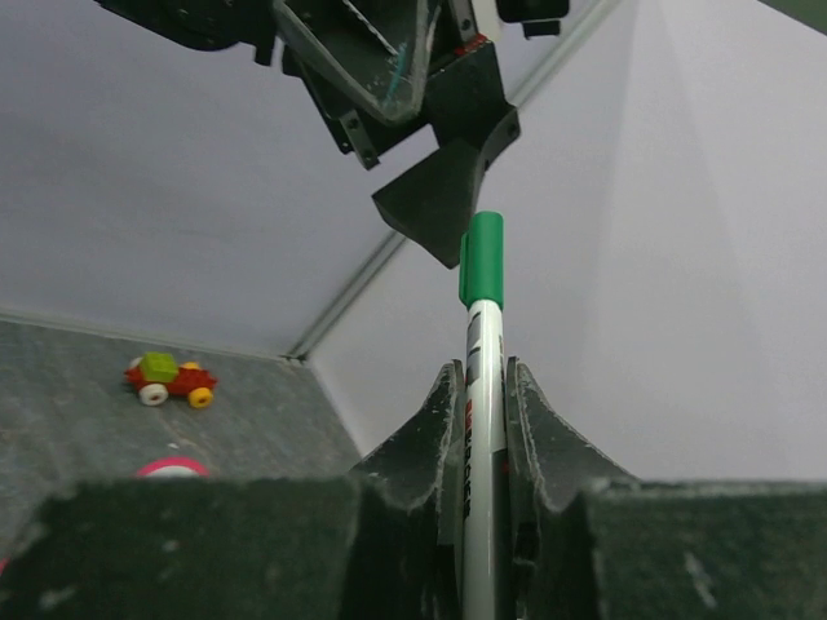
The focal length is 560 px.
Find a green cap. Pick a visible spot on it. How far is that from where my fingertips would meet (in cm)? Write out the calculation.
Where the fingertips would meet: at (489, 375), depth ≈ 15.0 cm
Green cap: at (481, 242), depth ≈ 17.5 cm
Ahead = object depth - fingertip depth = 17.5 - 15.0 = 2.5 cm
Right of the fingertips ≈ -0.3 cm
Down from the fingertips ≈ -3.9 cm
Straight-line distance = √(ahead² + right² + down²) = √(2.5² + (-0.3)² + (-3.9)²) = 4.6 cm
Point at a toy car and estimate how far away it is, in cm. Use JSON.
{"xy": [158, 377], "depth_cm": 68.8}
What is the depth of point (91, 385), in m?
0.65
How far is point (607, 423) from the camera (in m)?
0.78
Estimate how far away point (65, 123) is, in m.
0.61
